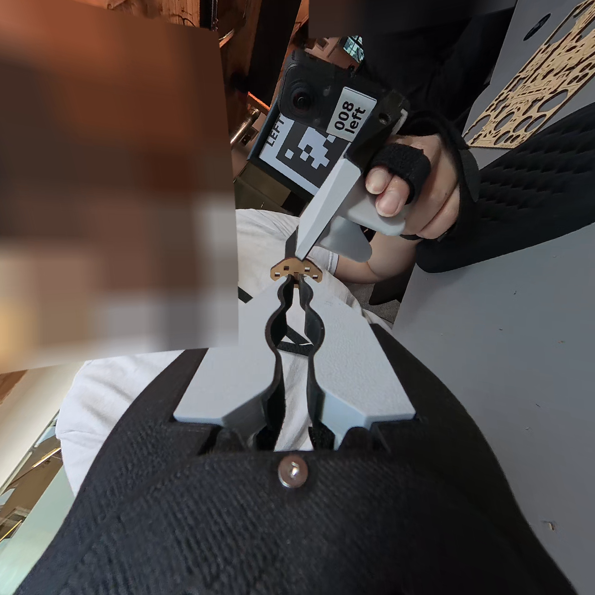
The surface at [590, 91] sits 9.1in from the camera.
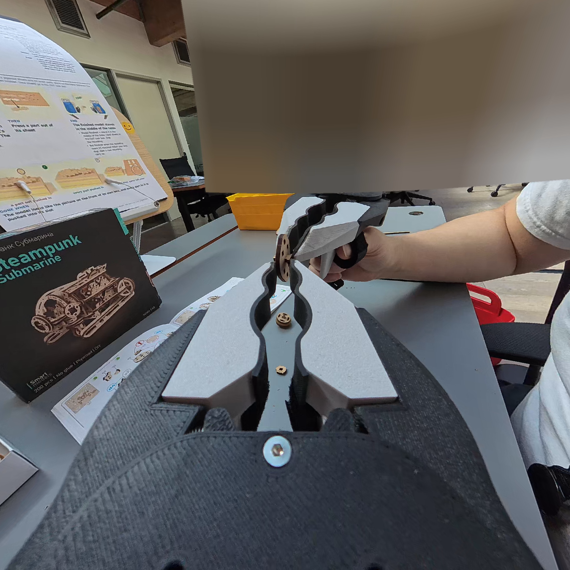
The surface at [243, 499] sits 1.7in from the camera.
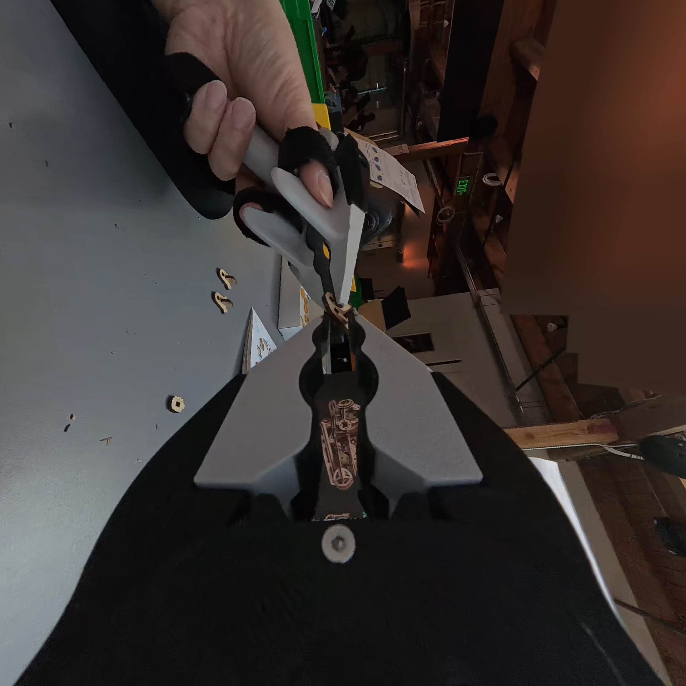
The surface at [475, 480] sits 2.5in from the camera.
